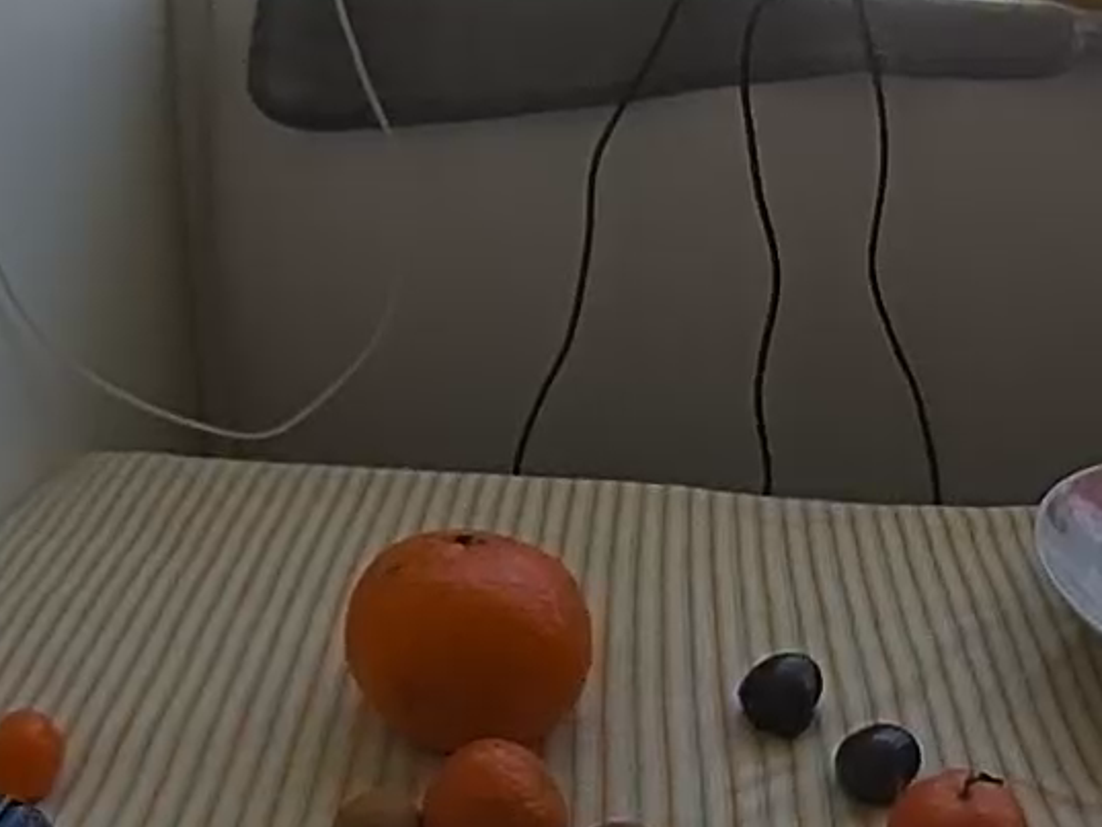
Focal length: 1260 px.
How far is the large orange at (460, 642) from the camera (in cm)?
35.9
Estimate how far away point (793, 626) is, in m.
0.425
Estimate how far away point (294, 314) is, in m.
0.660
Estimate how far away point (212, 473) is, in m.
0.512
